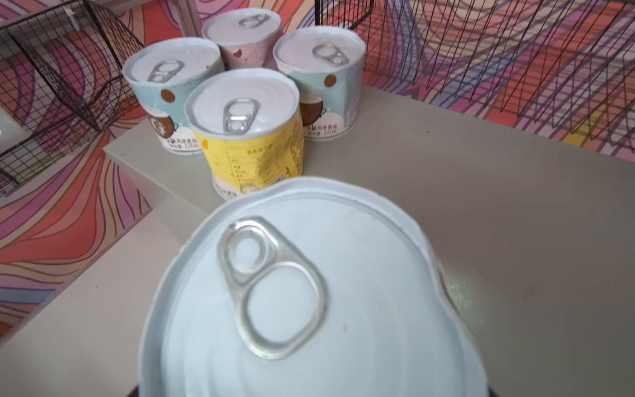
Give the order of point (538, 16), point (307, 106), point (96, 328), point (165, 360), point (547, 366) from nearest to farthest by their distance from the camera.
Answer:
point (165, 360)
point (547, 366)
point (307, 106)
point (538, 16)
point (96, 328)

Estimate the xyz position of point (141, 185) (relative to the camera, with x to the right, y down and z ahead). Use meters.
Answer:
(-0.170, -0.012, 0.248)

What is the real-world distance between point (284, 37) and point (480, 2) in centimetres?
28.5

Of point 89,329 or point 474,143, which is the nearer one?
point 474,143

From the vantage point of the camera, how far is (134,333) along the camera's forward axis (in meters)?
0.473

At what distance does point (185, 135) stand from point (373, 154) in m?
0.160

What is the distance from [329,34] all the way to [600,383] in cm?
26.5

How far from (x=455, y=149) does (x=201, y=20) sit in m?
0.631

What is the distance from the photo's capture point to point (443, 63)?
0.408 m

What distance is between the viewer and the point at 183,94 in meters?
0.190

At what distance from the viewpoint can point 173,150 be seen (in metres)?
0.228

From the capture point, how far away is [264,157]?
164 mm

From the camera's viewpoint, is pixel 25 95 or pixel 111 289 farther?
pixel 111 289

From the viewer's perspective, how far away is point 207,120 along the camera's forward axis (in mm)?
162

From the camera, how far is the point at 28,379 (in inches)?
17.04

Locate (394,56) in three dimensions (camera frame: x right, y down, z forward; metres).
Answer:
(0.126, -0.220, 0.435)

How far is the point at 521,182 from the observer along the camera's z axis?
209mm

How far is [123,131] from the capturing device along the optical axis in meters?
0.567

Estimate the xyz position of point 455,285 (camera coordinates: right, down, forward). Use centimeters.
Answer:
(8.1, 4.7, 16.2)

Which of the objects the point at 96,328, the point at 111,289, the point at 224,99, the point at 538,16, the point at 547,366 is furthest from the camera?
the point at 111,289

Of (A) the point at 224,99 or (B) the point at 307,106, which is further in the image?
(B) the point at 307,106

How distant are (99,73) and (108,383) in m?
0.512

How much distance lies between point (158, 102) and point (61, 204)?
526 millimetres
